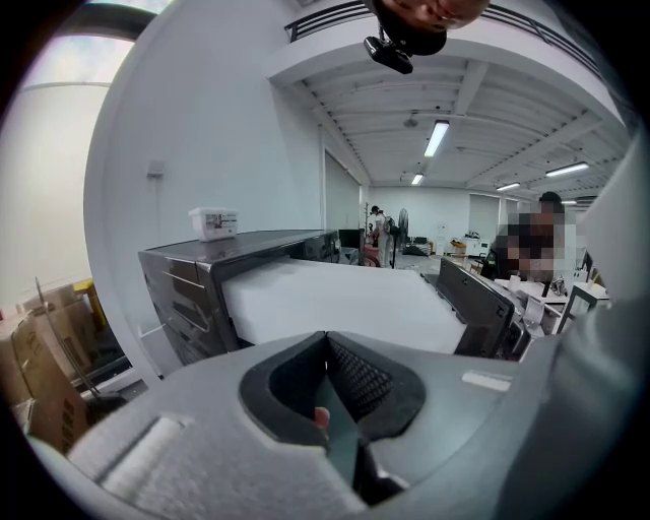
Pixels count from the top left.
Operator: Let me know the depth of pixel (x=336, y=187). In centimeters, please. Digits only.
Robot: 309.9
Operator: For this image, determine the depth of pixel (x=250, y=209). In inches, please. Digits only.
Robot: 43.0
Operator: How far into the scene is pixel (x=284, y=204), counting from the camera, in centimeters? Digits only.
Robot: 145.6
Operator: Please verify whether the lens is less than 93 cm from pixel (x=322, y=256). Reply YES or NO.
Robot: YES
